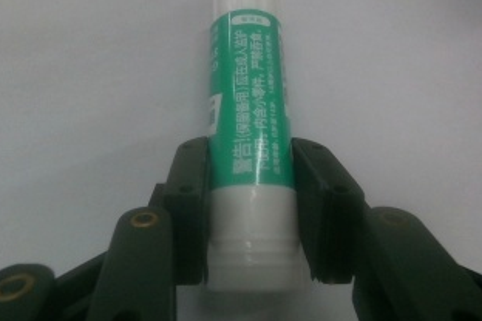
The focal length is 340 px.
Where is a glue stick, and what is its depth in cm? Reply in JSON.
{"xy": [255, 256], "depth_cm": 7.5}
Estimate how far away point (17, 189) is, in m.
0.107
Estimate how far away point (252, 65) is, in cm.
8.7
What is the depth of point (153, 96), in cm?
12.1
